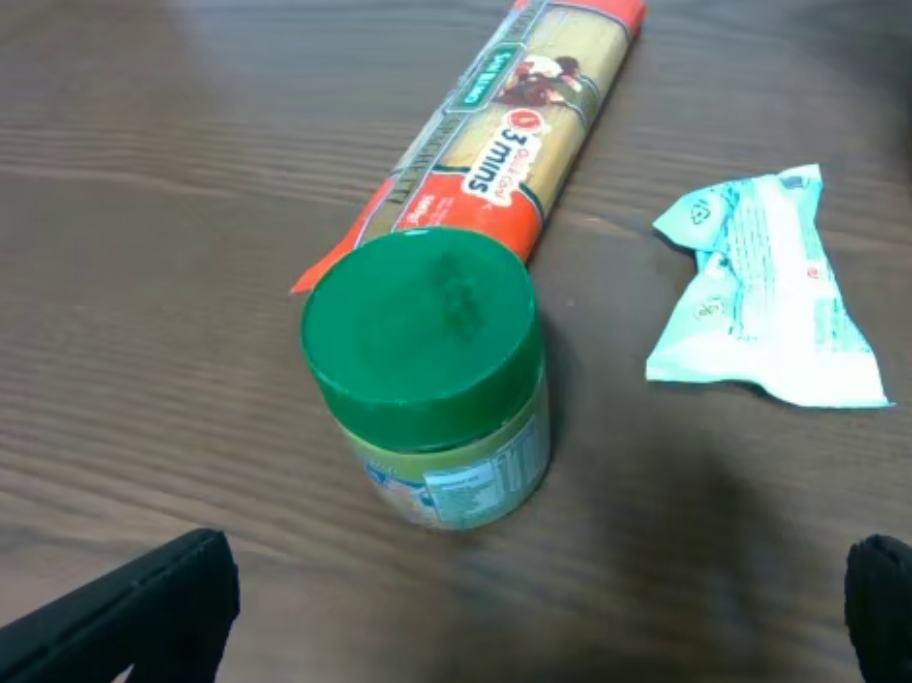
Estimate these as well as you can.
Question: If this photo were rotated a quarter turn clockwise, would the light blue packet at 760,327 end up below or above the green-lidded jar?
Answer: below

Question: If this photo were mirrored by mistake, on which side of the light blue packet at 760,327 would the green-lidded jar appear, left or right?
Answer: right

